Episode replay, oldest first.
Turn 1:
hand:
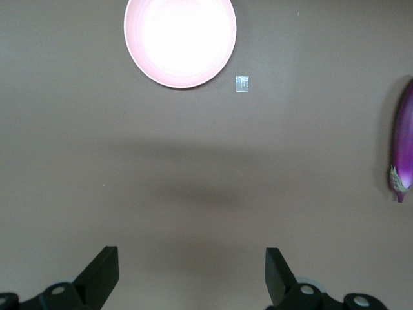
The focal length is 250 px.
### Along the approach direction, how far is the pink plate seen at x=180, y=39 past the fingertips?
~31.6 cm.

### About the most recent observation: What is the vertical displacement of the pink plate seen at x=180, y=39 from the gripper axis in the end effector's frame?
25.2 cm up.

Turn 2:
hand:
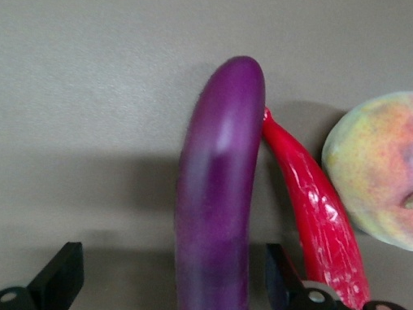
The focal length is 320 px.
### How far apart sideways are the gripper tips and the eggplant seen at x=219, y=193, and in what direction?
2.2 cm right.

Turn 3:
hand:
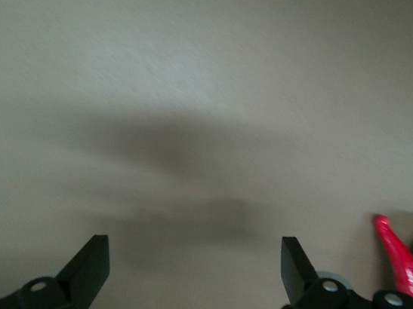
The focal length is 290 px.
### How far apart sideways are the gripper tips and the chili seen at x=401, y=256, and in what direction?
15.0 cm right.

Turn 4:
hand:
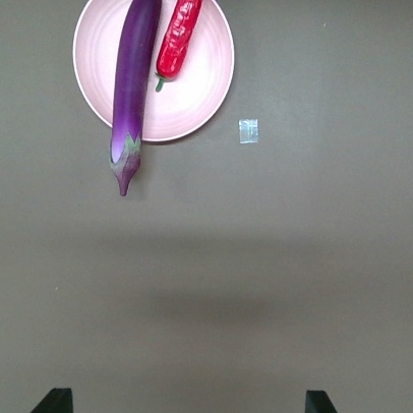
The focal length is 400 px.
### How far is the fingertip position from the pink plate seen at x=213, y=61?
~44.8 cm.

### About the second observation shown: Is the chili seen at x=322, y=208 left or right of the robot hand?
Right.

